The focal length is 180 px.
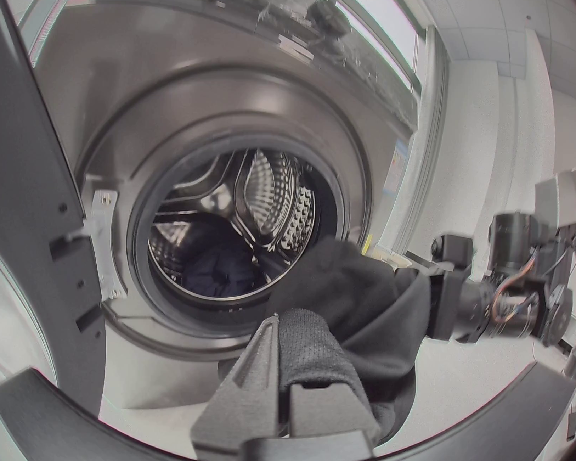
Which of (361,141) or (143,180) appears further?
(361,141)

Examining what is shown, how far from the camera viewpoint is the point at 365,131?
0.820ft

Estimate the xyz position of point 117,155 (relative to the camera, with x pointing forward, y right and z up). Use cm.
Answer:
(11.9, -15.5, 6.7)

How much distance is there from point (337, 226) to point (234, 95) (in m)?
0.24

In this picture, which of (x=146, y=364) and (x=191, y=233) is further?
(x=191, y=233)

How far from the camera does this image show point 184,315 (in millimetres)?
224

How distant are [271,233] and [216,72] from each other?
1.682ft

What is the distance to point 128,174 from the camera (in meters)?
0.13

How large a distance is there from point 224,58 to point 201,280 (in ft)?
1.36

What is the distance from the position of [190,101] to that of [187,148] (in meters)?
0.05

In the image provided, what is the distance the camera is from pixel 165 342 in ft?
0.74

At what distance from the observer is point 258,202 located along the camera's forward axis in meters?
0.54

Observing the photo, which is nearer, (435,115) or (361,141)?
(361,141)

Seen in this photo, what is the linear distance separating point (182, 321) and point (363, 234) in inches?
13.90

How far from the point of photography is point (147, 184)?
0.467 feet

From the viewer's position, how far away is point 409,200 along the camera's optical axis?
1.59m

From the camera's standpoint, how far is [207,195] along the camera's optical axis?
0.43 meters

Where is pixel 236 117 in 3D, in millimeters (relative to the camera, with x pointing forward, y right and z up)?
(164, -52, 117)

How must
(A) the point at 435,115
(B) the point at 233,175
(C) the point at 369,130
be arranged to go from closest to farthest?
(C) the point at 369,130, (B) the point at 233,175, (A) the point at 435,115

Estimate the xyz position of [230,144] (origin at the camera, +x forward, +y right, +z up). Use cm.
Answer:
(16.8, -5.8, 8.6)

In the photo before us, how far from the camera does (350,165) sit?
27.3 cm

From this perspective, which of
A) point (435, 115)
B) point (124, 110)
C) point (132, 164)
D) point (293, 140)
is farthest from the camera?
point (435, 115)

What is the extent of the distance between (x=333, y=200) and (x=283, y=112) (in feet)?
0.49
